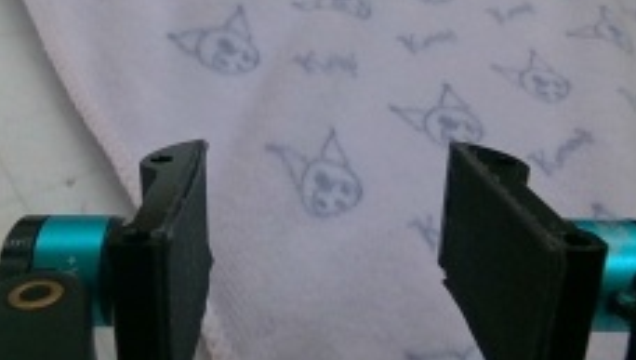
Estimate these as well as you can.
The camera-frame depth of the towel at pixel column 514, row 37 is 247 mm.
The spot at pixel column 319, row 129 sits 177 mm from the camera.
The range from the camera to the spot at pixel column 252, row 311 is 132 mm.
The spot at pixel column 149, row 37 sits 183 mm from the camera.
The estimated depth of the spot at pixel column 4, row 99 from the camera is 150 mm.
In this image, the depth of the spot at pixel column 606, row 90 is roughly 239 mm.
